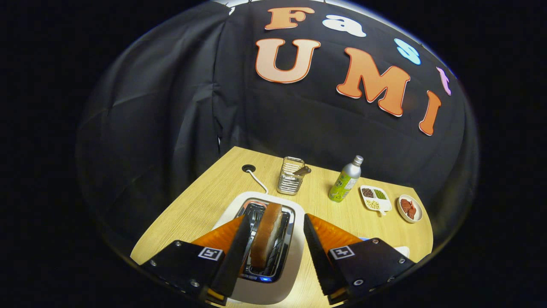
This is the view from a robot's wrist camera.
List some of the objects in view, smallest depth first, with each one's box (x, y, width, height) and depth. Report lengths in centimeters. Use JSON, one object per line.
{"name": "green spray bottle", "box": [328, 155, 35, 47], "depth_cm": 38.2}
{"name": "white divided tray", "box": [359, 185, 33, 30], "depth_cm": 42.1}
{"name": "wire metal basket", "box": [277, 157, 28, 38], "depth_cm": 42.9}

